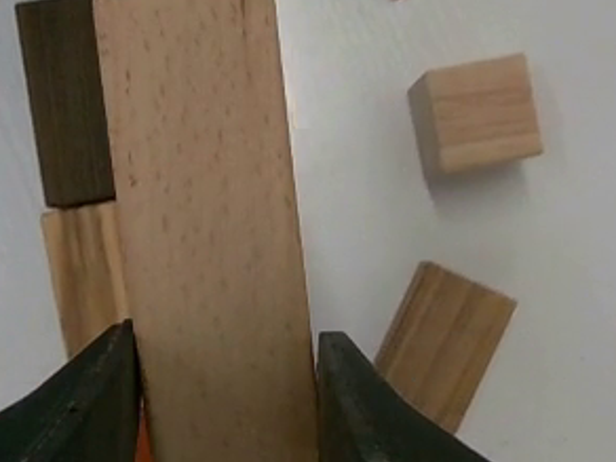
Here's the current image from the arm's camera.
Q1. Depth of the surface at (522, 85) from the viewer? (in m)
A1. I'd say 0.238 metres.

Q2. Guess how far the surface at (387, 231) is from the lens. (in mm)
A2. About 265 millimetres.

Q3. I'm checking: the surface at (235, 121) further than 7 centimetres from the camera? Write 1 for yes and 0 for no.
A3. 1

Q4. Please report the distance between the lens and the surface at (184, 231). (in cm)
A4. Maybe 13.6 centimetres.

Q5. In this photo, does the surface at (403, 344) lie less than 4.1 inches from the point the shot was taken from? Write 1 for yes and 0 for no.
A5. 0

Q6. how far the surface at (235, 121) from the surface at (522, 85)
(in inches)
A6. Around 5.0 inches.

